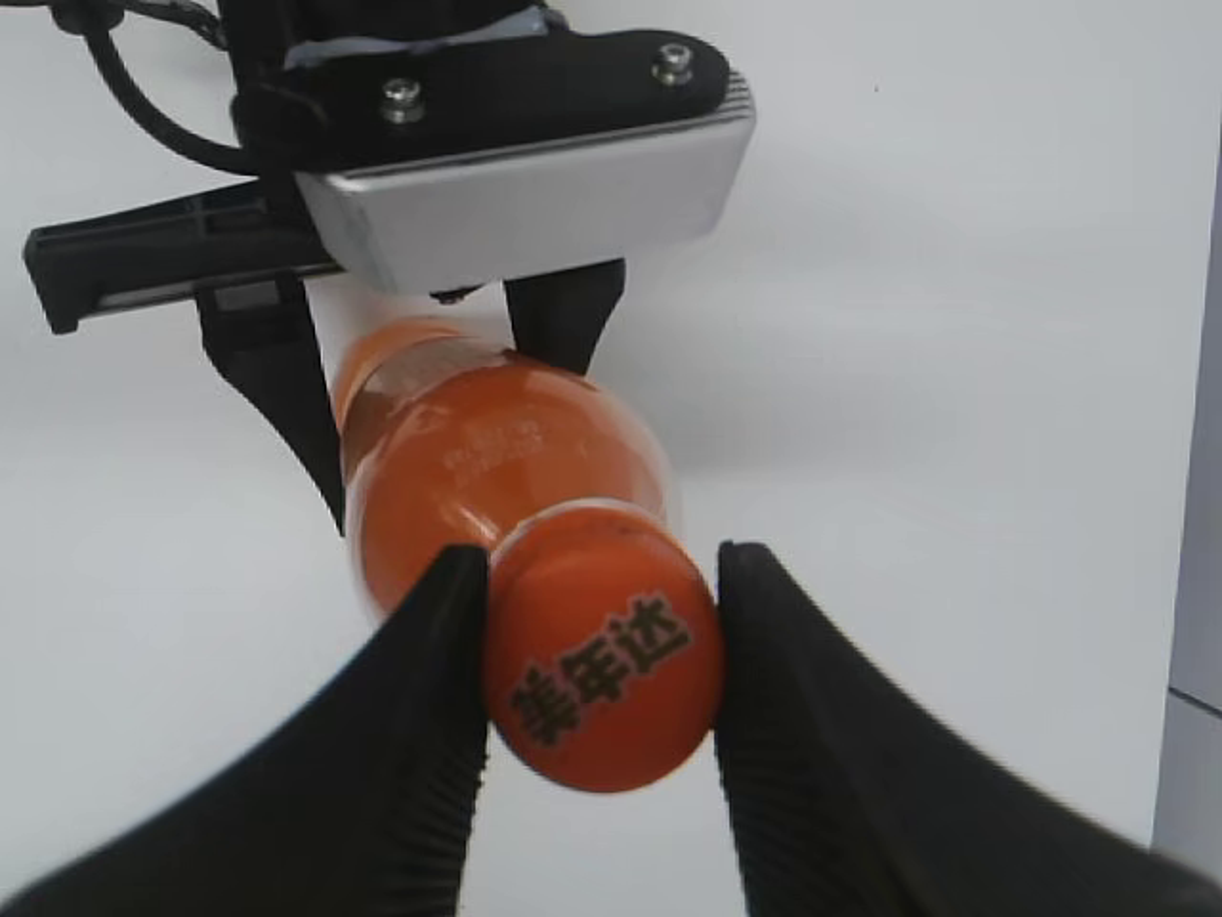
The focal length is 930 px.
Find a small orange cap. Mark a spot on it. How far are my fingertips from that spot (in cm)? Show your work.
Where the fingertips would meet: at (606, 619), depth: about 12.1 cm
Small orange cap: at (604, 654), depth: about 10.4 cm
Forward = object depth - fingertip depth = 10.4 - 12.1 = -1.7 cm
Right of the fingertips: about 0.0 cm
Down from the fingertips: about 0.0 cm
Total distance = sqrt(forward^2 + right^2 + down^2) = sqrt((-1.7)^2 + 0.0^2 + 0.0^2) = 1.7 cm
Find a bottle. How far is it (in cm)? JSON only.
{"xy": [485, 447], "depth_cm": 15.2}
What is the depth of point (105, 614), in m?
0.313
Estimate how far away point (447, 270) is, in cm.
14.9
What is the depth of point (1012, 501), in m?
0.412
